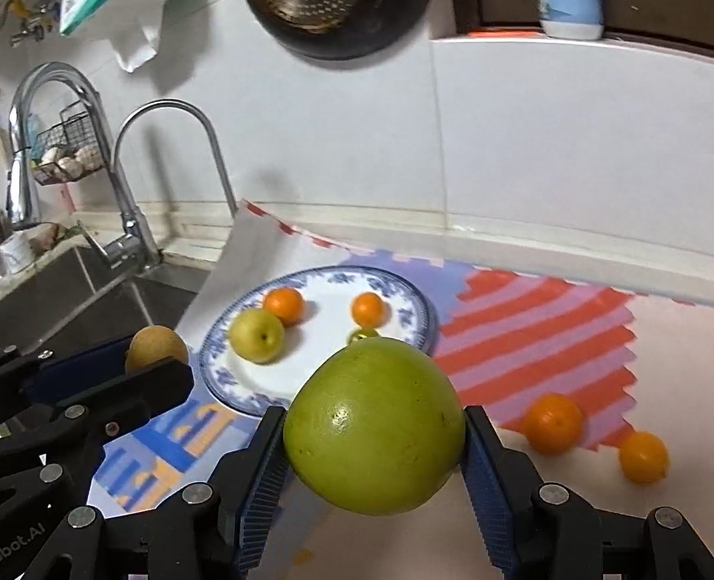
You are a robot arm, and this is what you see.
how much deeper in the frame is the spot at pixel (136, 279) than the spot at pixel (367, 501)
53.6 cm

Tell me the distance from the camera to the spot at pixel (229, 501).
7.6 cm

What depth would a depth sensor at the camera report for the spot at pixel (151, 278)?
61.8 cm

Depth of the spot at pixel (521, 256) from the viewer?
40.0 cm

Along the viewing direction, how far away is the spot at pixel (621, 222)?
33.6 cm

